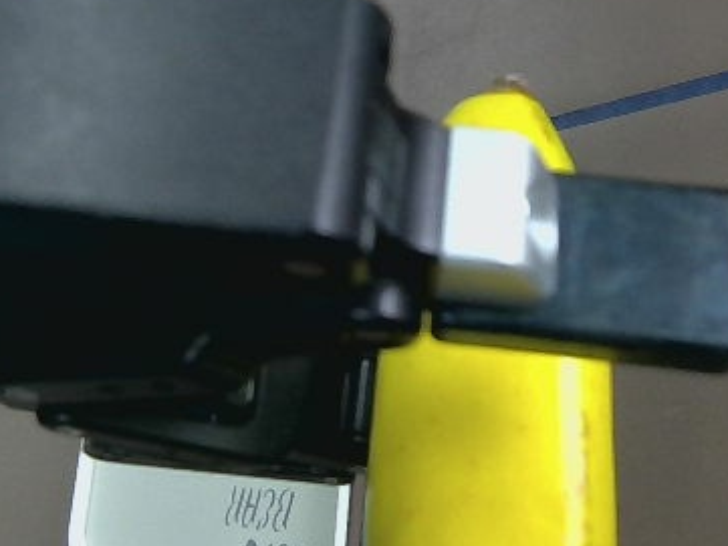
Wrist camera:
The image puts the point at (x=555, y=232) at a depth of 4.0in.
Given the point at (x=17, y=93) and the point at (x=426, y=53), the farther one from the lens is the point at (x=426, y=53).
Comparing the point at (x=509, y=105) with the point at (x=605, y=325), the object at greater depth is the point at (x=509, y=105).
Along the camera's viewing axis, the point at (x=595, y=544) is 4.8in out.
